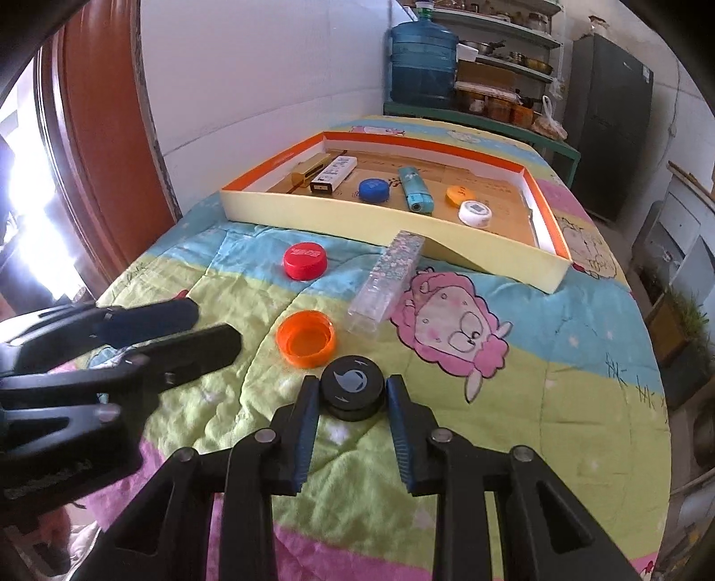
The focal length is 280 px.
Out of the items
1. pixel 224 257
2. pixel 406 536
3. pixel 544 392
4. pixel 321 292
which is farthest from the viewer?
pixel 224 257

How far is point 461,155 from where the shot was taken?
1.016ft

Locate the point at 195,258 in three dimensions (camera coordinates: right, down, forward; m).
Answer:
(-0.136, -0.046, 0.203)

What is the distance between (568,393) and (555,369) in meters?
0.018

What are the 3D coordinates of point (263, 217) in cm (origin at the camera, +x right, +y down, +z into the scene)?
(-8.0, -8.3, 22.2)

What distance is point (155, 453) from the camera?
0.335ft

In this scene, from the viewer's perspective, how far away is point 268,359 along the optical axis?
0.143 m

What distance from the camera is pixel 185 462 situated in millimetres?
60

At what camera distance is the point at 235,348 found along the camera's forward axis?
10.9cm

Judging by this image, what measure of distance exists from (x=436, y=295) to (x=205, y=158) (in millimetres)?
313

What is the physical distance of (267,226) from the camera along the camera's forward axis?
0.755 feet

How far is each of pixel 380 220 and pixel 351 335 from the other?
8.7 cm

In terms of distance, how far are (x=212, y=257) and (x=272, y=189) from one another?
0.122 meters

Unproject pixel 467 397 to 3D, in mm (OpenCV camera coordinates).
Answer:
(57, 43, 125)

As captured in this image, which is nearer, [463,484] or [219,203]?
[463,484]

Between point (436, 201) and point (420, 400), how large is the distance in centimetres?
20.2

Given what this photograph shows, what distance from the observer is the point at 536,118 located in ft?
2.326

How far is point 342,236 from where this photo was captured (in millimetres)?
210

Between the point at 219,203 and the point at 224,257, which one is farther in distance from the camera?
the point at 219,203

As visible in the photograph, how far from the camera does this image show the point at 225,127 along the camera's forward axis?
0.272 metres

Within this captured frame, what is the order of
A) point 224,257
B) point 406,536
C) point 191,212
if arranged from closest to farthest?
1. point 406,536
2. point 224,257
3. point 191,212

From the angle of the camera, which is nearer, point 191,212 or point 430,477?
point 430,477
